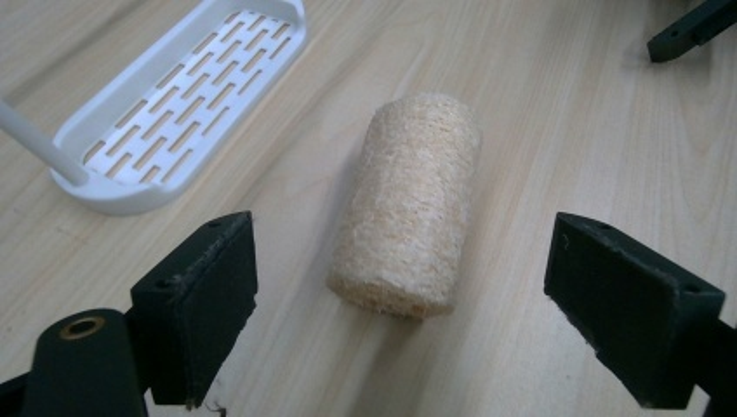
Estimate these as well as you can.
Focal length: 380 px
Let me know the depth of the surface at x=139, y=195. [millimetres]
About 167 millimetres

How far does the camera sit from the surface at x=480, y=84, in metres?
About 0.219 metres

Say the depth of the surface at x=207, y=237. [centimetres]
About 7.9 centimetres

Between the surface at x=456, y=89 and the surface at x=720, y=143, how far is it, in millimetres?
About 142 millimetres

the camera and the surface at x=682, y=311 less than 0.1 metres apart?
Yes

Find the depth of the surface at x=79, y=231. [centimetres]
About 17.1 centimetres

